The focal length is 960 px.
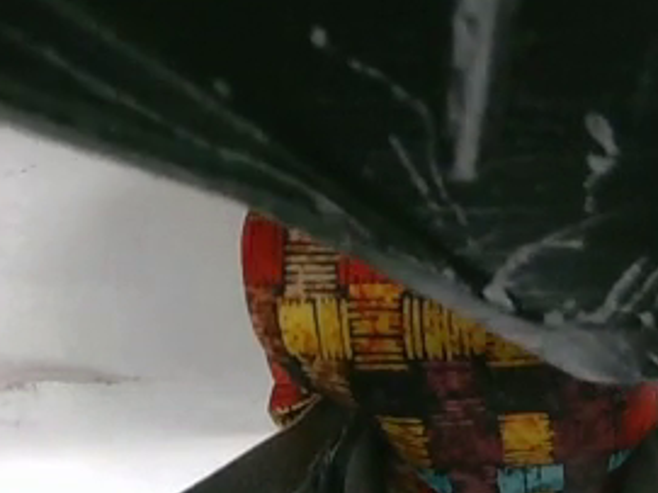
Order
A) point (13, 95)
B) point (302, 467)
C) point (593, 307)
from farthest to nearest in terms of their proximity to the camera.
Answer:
point (302, 467), point (593, 307), point (13, 95)

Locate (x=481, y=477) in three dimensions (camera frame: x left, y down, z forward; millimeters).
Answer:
(-18, 28, 114)

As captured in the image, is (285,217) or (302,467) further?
(302,467)

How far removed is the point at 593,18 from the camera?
47 mm

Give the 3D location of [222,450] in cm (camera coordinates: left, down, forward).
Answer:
(1.9, 3.7, 17.9)

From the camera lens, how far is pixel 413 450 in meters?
0.113

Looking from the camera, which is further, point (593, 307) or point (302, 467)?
point (302, 467)

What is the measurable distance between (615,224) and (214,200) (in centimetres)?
10.9

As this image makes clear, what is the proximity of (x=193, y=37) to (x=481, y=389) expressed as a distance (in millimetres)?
66

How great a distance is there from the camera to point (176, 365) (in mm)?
174

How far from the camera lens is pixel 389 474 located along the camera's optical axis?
0.398 ft

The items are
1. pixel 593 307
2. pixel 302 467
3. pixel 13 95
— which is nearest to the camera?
pixel 13 95

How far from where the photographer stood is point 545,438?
11.0 centimetres

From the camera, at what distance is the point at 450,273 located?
6.3 cm

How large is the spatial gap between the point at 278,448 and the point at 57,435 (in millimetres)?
91

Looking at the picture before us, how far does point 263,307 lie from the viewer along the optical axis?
4.08 inches

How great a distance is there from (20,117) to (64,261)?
12.4 cm

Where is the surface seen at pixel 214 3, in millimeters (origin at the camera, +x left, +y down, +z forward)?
(5, -12, 48)

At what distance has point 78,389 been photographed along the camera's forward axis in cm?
17.7

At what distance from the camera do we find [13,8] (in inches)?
1.80

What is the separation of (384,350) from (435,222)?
0.045 m

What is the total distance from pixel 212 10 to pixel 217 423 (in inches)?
5.40

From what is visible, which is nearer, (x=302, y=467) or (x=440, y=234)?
(x=440, y=234)
